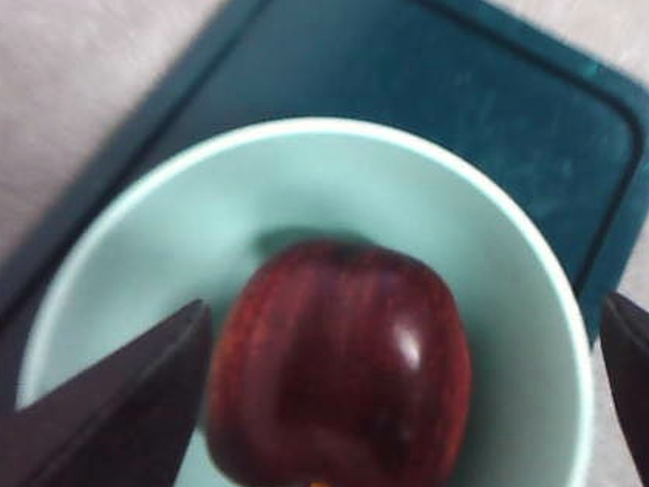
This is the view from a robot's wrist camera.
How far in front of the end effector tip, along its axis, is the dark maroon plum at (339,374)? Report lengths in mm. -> Approximately 28 mm.
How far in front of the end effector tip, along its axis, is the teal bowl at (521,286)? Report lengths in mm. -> Approximately 55 mm.
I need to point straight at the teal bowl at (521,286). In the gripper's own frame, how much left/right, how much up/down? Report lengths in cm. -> The in-plane displacement from the gripper axis to the teal bowl at (521,286) amounts to 2.9 cm to the right and 2.8 cm down.
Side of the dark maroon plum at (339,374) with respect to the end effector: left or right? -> Left.
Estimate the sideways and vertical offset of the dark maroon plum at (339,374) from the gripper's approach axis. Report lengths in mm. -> It's 17 mm to the left and 35 mm down.
